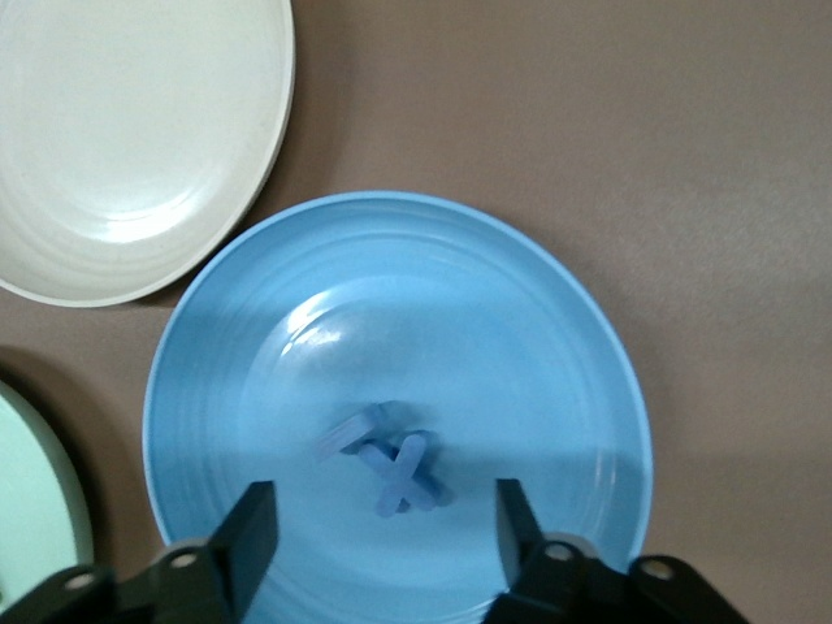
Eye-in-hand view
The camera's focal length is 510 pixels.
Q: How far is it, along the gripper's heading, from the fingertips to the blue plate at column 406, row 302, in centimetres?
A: 5 centimetres.
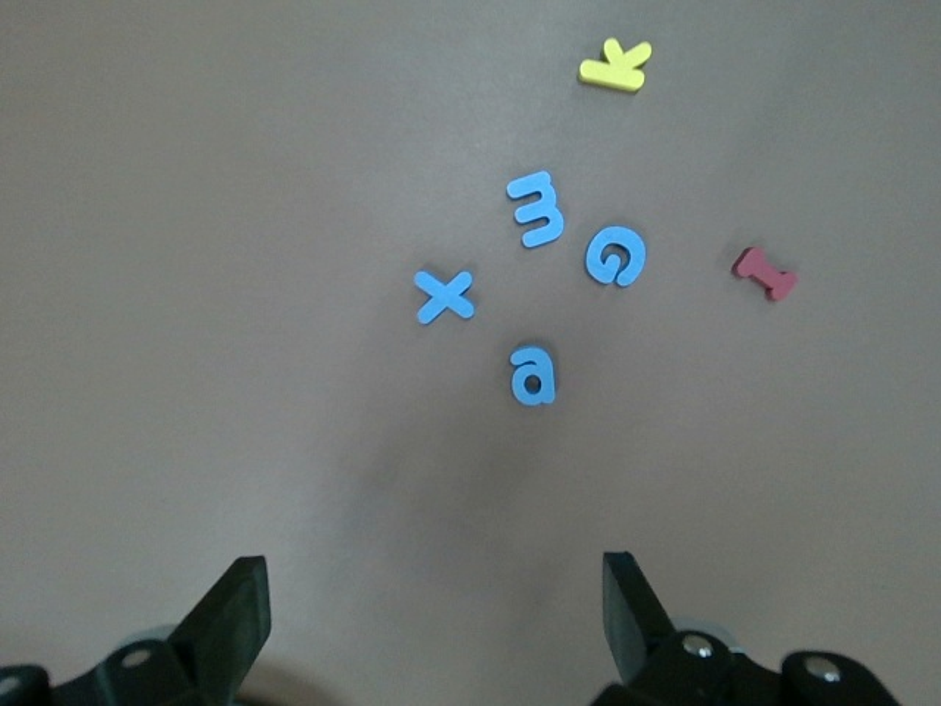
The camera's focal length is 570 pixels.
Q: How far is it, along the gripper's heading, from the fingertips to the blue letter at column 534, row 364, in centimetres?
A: 16 centimetres.
